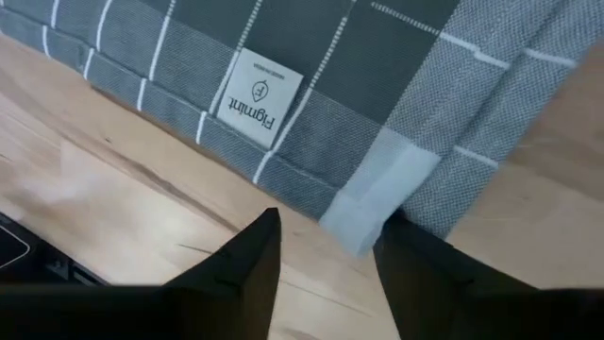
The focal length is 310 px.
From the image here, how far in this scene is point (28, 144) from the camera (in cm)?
19.5

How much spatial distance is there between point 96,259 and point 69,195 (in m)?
0.048

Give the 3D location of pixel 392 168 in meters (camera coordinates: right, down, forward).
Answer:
(0.031, -0.001, 0.104)

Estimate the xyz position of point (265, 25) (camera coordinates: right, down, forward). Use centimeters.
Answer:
(-1.3, -5.3, 11.2)

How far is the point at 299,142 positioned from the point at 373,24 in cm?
4.8

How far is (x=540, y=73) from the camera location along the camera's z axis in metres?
0.087

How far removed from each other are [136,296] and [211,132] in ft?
0.335

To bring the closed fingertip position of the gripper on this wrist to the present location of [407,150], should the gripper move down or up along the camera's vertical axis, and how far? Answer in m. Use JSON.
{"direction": "up", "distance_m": 0.025}

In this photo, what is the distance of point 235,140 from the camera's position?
0.126m

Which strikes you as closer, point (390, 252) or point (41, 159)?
point (390, 252)

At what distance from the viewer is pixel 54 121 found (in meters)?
0.178

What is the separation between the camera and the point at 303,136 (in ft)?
0.381

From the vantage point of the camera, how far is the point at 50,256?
0.741 ft

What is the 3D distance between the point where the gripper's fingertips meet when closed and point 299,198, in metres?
0.018

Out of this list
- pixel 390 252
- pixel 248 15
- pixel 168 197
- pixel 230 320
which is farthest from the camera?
pixel 168 197

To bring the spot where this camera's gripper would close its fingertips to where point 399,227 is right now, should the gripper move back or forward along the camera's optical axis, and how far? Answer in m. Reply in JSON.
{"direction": "back", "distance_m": 0.023}

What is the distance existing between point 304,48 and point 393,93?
35 millimetres

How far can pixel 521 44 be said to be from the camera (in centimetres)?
8.7

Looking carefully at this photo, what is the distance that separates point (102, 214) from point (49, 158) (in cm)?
5.0

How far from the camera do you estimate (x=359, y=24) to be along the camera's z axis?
101mm

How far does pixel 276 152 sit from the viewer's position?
0.398 feet

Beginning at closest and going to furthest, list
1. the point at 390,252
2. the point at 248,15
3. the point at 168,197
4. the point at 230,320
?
the point at 230,320 → the point at 390,252 → the point at 248,15 → the point at 168,197

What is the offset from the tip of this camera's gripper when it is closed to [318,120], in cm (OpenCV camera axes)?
(-0.4, -3.7, 0.3)

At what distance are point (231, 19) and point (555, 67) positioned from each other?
4.20 inches

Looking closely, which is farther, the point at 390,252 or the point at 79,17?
the point at 79,17

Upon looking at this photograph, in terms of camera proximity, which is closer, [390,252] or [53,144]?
[390,252]

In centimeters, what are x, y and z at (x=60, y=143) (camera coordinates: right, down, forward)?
(-14.5, -1.6, 18.3)
